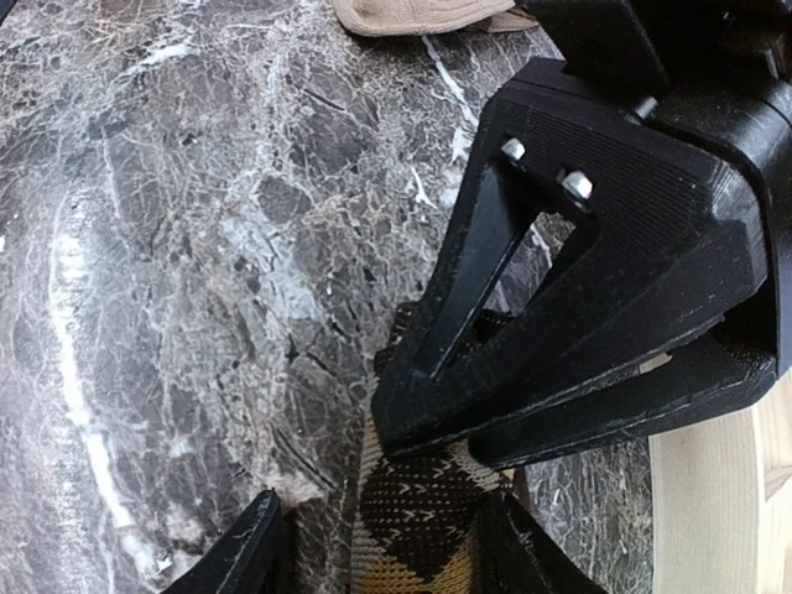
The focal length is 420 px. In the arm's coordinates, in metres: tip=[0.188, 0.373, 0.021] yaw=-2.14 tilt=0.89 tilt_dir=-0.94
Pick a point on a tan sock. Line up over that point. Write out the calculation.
Tan sock: at (364, 17)
Going straight down, the gripper lands at: (386, 513)
Error right in the picture ≈ -0.008 m
Error up in the picture ≈ 0.184 m
Picture right, in the arm's axes = (cos(yaw), sin(yaw)) = (cos(-2.14), sin(-2.14)) = (-0.539, -0.842)
Picture up, in the arm's axes = (-sin(yaw), cos(yaw)) = (0.842, -0.539)
Move = error right × picture right + error up × picture up = -0.008 × (-0.539, -0.842) + 0.184 × (0.842, -0.539) = (0.159, -0.092) m
New position = tip + move = (0.188, 0.373) + (0.159, -0.092) = (0.347, 0.281) m
Distance to move = √(0.159² + (-0.092)²) = 0.184 m
Lined up to begin with (within 0.02 m)? 0.184 ≥ 0.02, so no
